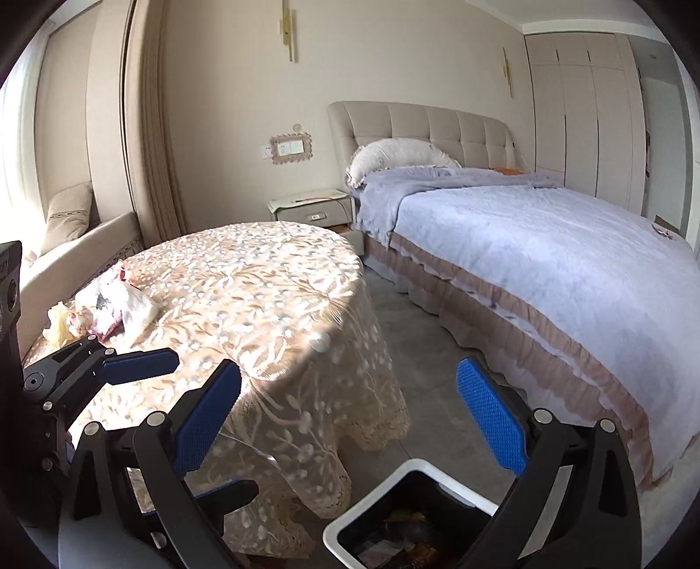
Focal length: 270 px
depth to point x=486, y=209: 86 centimeters
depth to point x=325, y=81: 144 centimeters
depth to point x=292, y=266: 43 centimeters
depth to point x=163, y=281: 44 centimeters
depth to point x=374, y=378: 36 centimeters
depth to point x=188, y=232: 153 centimeters
